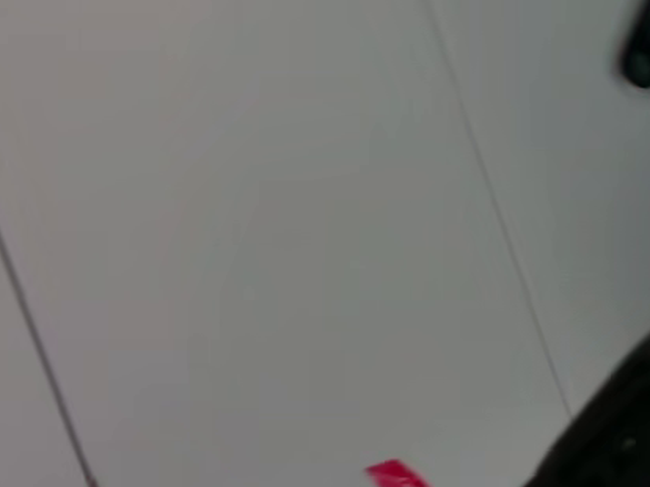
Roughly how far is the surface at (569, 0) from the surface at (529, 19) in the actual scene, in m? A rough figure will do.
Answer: About 0.06 metres, straight-line.
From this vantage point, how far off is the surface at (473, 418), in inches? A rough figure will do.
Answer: It's roughly 25 inches from the lens.
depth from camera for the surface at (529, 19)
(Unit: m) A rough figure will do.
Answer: It's roughly 0.74 metres from the lens.
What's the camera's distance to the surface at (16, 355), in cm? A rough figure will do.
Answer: The surface at (16, 355) sits about 41 centimetres away.
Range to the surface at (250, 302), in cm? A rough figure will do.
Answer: Approximately 52 centimetres.
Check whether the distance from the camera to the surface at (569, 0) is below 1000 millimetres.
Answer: Yep.
